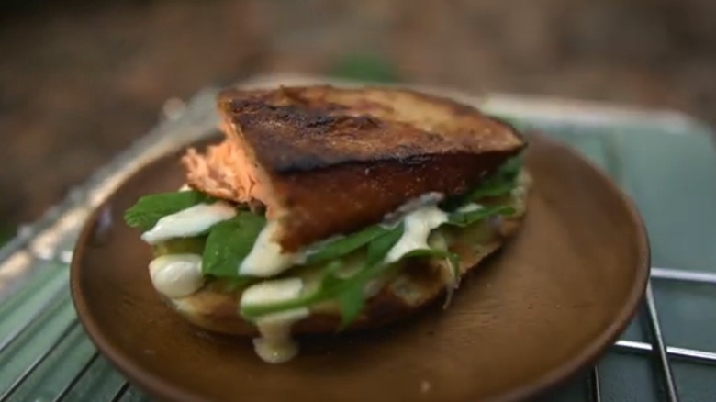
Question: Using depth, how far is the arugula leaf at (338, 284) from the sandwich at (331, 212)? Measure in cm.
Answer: ~2.3 centimetres

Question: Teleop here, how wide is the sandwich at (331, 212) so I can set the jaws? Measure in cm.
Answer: ~8.1 centimetres

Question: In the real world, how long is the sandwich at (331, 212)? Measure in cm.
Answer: ~12.5 centimetres

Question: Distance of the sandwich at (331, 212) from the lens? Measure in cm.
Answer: ~37.7 centimetres

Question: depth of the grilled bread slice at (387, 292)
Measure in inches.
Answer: ~15.0 inches

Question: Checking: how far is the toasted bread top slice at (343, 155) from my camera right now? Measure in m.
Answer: ~0.387 metres

